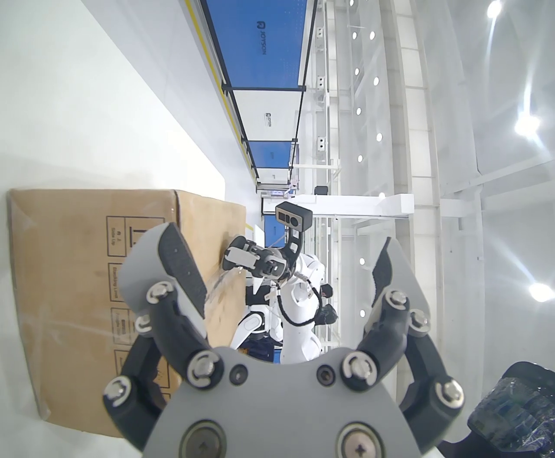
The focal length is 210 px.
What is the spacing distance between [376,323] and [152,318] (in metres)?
0.079

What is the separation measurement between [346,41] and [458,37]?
3083 millimetres

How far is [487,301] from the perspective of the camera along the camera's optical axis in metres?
3.734

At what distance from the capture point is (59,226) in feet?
0.479

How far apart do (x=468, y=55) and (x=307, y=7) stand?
162.58 inches

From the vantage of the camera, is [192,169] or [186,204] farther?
[192,169]

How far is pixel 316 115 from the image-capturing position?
6.093m

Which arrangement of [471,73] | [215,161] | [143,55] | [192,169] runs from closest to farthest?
[192,169] → [143,55] → [215,161] → [471,73]

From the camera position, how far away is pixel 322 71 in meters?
5.693

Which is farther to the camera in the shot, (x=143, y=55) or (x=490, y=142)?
(x=490, y=142)

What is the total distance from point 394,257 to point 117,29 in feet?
5.495

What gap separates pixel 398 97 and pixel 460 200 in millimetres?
2935

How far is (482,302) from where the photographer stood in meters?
3.740

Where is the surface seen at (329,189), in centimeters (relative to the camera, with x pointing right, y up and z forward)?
(154.0, 132.8, 690.4)

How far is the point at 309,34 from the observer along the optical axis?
80.63 inches

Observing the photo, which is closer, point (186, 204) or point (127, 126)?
point (186, 204)

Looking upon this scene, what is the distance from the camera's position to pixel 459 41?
12.101 ft

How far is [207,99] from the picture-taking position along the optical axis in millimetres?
2275

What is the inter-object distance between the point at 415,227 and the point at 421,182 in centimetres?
105.0

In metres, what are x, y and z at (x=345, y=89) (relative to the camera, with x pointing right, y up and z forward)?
(1.875, 4.281, 6.185)

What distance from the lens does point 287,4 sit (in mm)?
1755

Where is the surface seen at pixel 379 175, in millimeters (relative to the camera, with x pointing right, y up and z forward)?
(2638, 1480, 5666)

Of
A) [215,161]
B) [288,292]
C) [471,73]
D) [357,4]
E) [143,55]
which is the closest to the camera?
[288,292]
